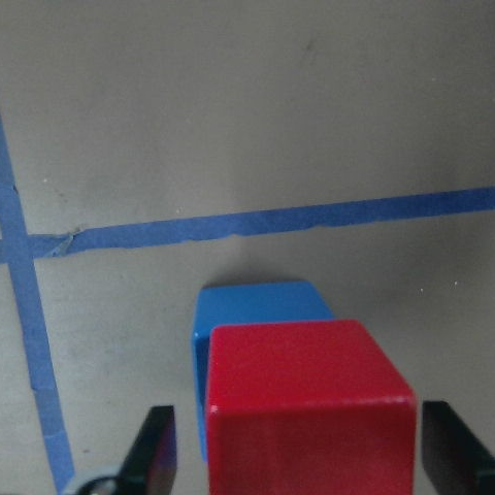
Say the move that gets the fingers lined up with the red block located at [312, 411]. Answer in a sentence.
Relative to where the gripper currently aims, the red block located at [312, 411] lies 0 mm right and 26 mm up.
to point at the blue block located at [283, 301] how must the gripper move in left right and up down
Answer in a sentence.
To point right at the blue block located at [283, 301], I need to shift 4 mm left and 35 mm up.
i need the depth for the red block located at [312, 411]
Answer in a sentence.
From the viewpoint of this photo, the red block located at [312, 411] is 108 mm away.
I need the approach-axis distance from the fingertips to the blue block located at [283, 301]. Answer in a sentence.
In the gripper's forward direction, the gap from the tips to the blue block located at [283, 301] measures 23 mm.
